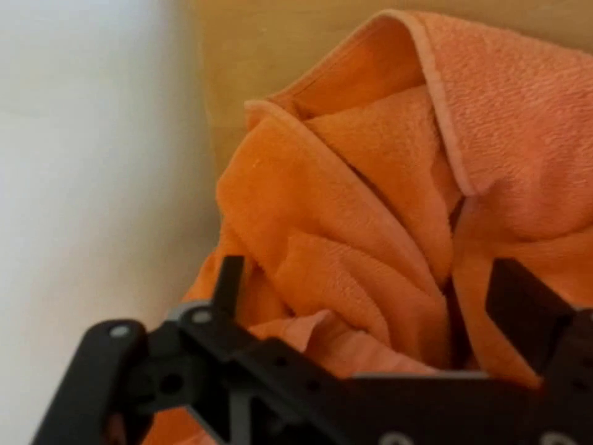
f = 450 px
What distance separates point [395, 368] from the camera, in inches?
Approx. 6.4 inches
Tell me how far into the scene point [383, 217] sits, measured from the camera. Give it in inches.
Approx. 7.5 inches
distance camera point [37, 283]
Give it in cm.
Approx. 32.4 centimetres
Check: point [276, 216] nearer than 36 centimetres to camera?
Yes
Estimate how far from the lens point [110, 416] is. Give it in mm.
Approx. 81 millimetres
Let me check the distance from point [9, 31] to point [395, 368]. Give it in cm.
Approx. 30.7 centimetres
